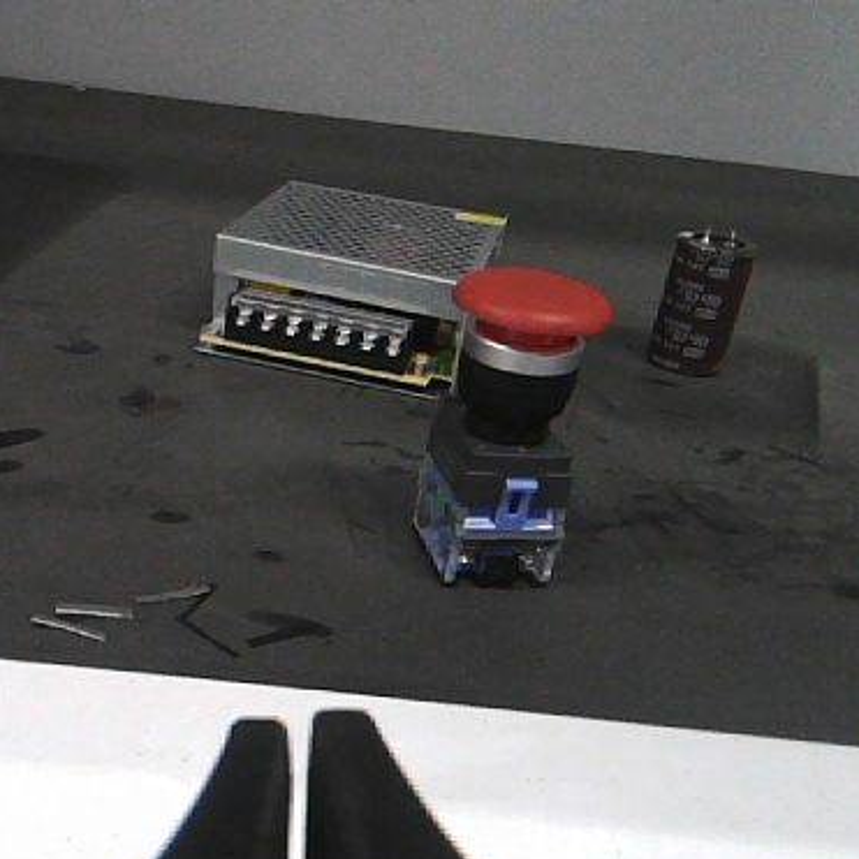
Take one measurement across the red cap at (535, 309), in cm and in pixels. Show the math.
True size ≈ 3.7 cm
Edge pixels: (455, 300), (612, 319)
Size in the image = √((612 − 455)² + (319 − 300)²) = 158 px
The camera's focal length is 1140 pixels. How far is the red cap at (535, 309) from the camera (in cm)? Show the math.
Distance = focal length × true size ÷ size in the image = 1140 × 3.7 ÷ 158 = 26.7 cm
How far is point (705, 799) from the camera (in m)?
0.205
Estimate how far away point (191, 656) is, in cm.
26.2
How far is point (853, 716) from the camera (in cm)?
27.0
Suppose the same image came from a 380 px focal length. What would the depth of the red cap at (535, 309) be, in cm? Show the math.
Distance = focal length × true size ÷ size in the image = 380 × 3.7 ÷ 158 = 8.9 cm
